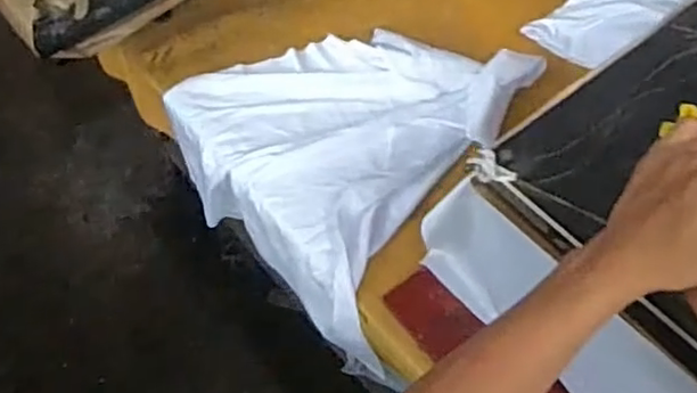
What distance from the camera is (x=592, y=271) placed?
0.448m

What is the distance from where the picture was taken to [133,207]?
1909mm

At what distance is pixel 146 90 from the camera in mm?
1119

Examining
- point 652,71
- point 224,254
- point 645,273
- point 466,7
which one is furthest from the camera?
point 224,254

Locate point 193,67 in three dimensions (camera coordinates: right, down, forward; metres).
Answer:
(-0.243, -0.201, 1.116)

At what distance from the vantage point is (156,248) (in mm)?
1845

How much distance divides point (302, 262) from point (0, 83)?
1.655 m

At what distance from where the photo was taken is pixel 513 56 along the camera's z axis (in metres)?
1.026

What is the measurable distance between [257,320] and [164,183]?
1.549ft

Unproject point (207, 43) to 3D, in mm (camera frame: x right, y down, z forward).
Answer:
(-224, -243, 1135)

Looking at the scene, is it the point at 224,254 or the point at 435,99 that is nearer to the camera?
the point at 435,99

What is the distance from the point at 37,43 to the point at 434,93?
1.766 ft

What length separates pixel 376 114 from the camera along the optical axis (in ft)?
3.338

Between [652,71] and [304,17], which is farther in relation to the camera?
[304,17]

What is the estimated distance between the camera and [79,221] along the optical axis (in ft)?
6.290

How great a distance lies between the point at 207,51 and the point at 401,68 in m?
0.315

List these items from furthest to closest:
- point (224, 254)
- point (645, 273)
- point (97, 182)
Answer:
point (97, 182)
point (224, 254)
point (645, 273)

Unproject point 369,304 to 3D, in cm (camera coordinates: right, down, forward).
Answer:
(2.6, 13.2, 87.6)

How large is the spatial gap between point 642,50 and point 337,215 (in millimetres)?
405

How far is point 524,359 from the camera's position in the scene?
0.439 metres

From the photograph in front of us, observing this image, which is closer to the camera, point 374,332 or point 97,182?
point 374,332

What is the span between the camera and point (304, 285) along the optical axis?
37.23 inches

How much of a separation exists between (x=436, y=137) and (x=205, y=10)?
1.464 ft
